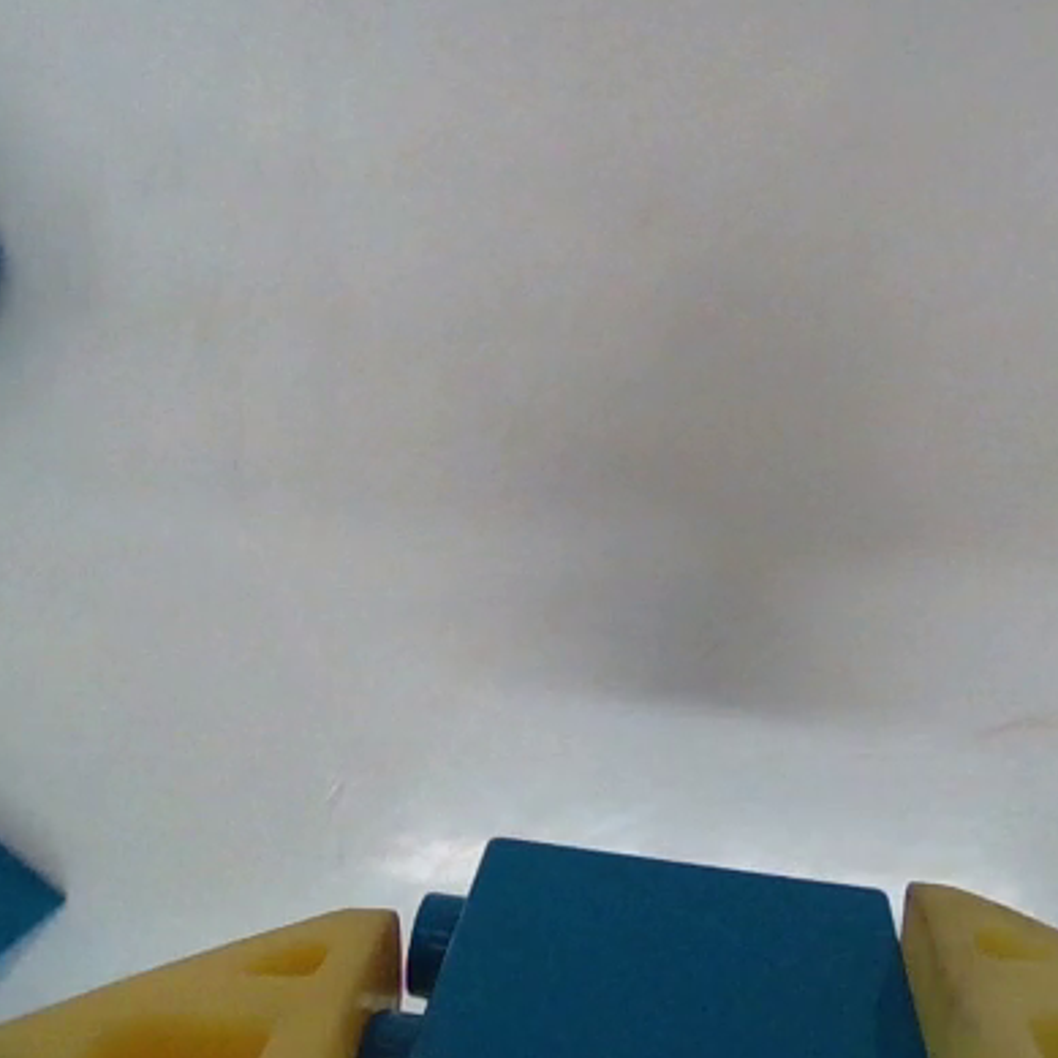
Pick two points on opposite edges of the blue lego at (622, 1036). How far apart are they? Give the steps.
Real size ~ 3.7 cm
Edges: (414, 1036), (920, 1036)
Apparent size = 920 - 414 = 506 px
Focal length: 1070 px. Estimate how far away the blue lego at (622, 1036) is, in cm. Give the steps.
Depth = focal length * real size / apparent size = 1070 * 3.7 / 506 = 7.8 cm
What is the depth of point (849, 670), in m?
0.149
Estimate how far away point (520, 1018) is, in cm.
7.5
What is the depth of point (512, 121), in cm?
13.8
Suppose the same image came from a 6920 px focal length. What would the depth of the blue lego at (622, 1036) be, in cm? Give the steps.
Depth = focal length * real size / apparent size = 6920 * 3.7 / 506 = 50.6 cm
